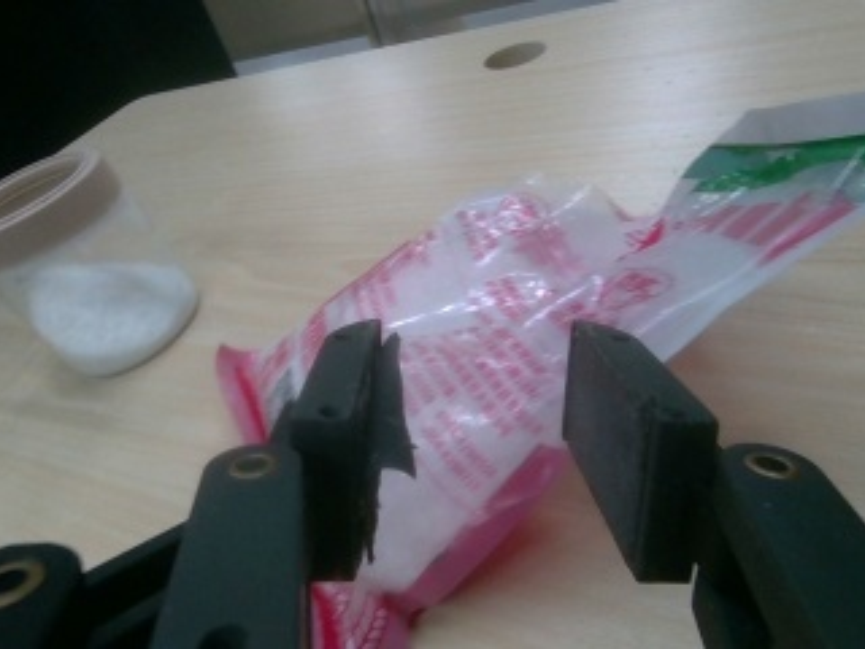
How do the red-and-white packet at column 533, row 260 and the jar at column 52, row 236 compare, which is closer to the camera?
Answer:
red-and-white packet
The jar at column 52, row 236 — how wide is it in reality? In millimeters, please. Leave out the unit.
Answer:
73
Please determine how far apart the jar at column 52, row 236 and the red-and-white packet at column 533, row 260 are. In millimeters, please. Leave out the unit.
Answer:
209
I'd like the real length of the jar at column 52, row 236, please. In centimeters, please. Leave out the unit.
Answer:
11
